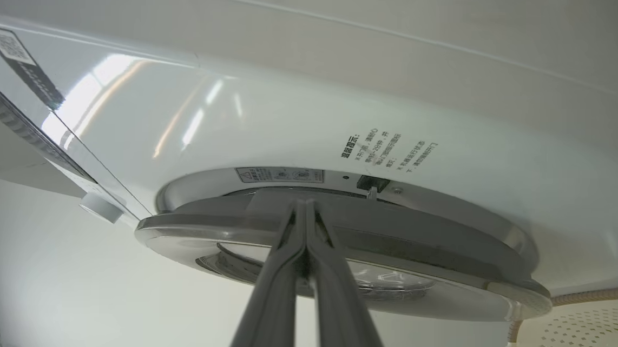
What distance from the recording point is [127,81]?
127mm

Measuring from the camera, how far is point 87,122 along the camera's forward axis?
160mm

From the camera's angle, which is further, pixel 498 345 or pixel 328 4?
pixel 498 345

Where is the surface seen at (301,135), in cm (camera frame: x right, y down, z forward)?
(-0.4, -1.8, 12.9)

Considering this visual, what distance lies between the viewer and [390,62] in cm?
10.7

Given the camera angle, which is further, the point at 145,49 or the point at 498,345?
the point at 498,345

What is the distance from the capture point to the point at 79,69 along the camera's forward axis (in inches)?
4.91

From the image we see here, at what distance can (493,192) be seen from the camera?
143 millimetres

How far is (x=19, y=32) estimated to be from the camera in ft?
0.37

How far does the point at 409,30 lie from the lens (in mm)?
111

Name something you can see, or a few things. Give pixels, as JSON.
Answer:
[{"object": "door", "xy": [385, 238]}]

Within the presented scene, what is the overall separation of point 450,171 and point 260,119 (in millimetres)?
96

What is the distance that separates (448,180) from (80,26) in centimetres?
18.6

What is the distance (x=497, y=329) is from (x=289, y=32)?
86.5 centimetres

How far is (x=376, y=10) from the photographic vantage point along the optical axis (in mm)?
112

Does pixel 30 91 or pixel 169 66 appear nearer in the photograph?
pixel 169 66

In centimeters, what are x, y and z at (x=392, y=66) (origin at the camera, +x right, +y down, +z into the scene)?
(3.2, -4.2, 10.7)

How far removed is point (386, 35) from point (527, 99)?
61mm
